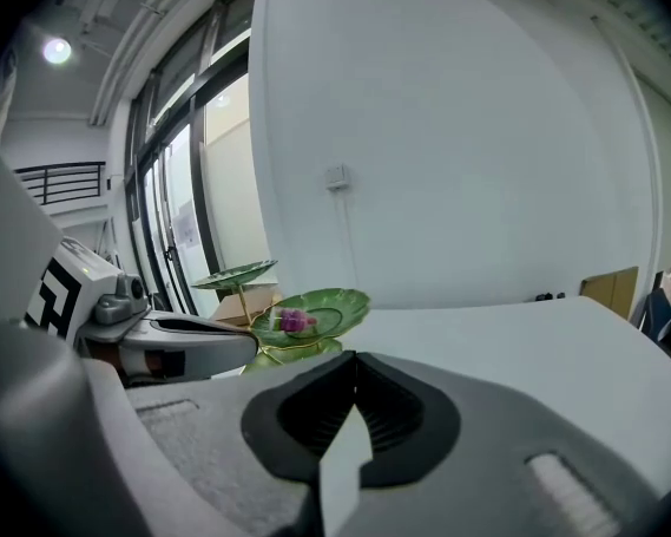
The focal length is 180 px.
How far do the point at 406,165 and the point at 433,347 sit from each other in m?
0.572

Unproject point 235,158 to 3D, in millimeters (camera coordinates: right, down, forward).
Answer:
(-763, -810, 1131)

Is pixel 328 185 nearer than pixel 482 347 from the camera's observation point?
No

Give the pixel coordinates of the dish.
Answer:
(313,313)

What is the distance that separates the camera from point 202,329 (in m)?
0.139

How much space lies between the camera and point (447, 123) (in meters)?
0.441

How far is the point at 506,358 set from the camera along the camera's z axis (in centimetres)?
25.3

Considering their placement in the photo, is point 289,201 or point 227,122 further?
point 227,122

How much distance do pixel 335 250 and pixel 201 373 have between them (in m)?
0.633

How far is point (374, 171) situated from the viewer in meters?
0.579

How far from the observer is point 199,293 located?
169.3 cm

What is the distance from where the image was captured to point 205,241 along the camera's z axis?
53.30 inches

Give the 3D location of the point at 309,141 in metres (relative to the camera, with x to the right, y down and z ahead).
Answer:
(-0.112, -0.505, 0.620)

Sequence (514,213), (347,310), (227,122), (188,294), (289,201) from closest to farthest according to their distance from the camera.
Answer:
1. (347,310)
2. (514,213)
3. (289,201)
4. (227,122)
5. (188,294)

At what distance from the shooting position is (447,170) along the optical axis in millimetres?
490

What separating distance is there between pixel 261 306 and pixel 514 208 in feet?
3.458

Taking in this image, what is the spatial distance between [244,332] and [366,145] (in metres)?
0.675

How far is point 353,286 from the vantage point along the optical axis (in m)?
0.727
